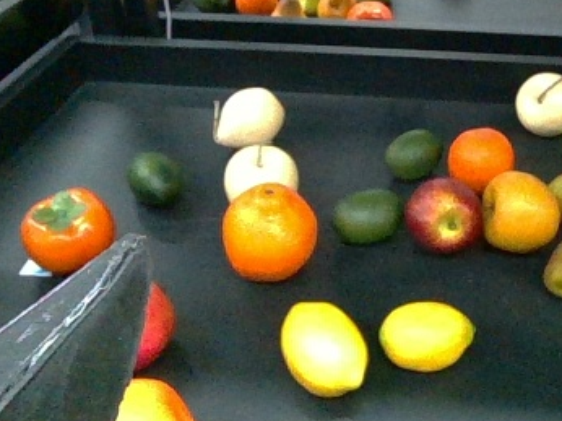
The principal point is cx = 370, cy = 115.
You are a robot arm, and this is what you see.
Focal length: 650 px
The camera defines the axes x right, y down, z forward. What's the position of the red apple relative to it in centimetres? (7.6, 10.3, 66.9)
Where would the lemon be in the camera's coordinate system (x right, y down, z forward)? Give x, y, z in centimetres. (4.9, 19.0, 55.8)
